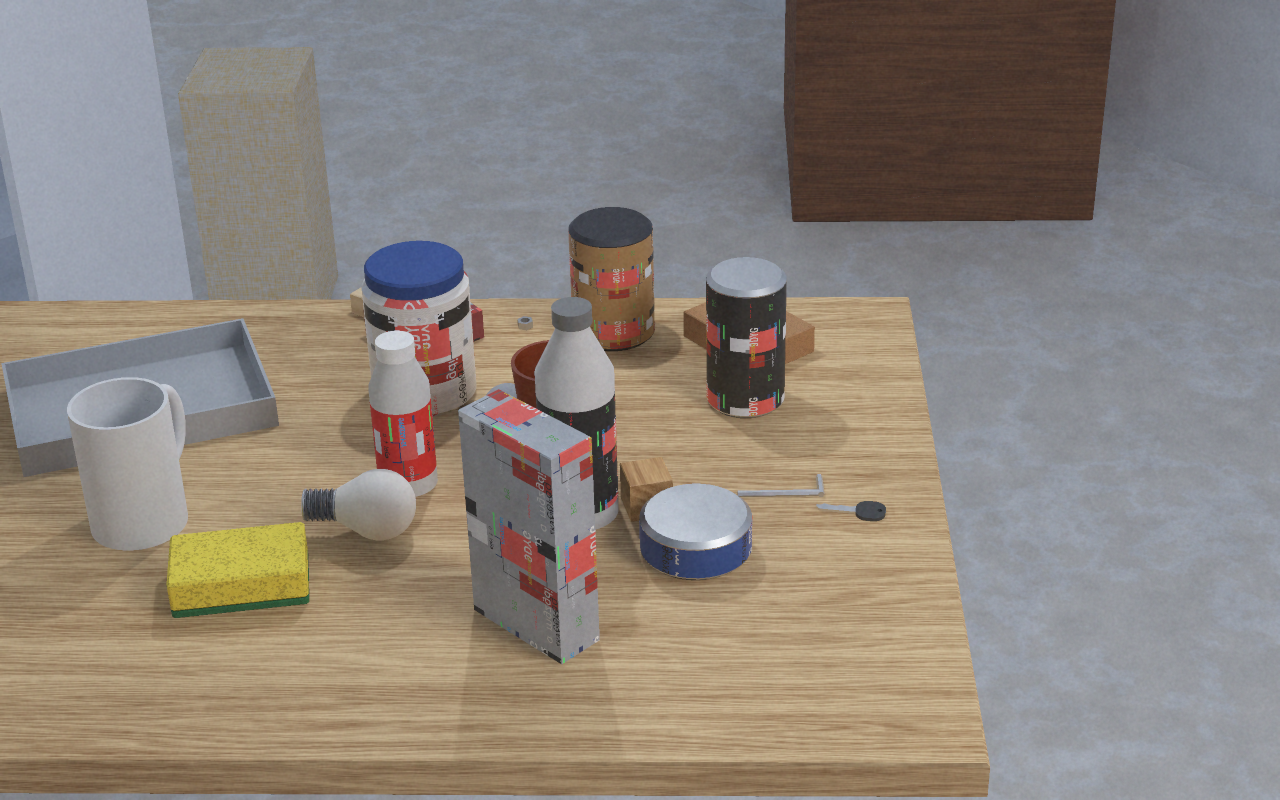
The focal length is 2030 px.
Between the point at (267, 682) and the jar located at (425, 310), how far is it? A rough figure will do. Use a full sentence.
Taking depth into account, the jar located at (425, 310) and the point at (267, 682) are 0.4 metres apart.
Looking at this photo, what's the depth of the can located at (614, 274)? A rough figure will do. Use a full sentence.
The camera sees the can located at (614, 274) at a depth of 1.8 metres.
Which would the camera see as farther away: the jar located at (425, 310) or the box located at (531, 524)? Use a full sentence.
Of the jar located at (425, 310) and the box located at (531, 524), the more distant from the viewpoint is the jar.
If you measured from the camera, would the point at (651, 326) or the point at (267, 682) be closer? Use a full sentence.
Comparing how far the point at (651, 326) and the point at (267, 682) are from the camera, the nearer is the point at (267, 682).
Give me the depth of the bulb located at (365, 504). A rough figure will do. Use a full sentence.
In this image, the depth of the bulb located at (365, 504) is roughly 1.5 metres.
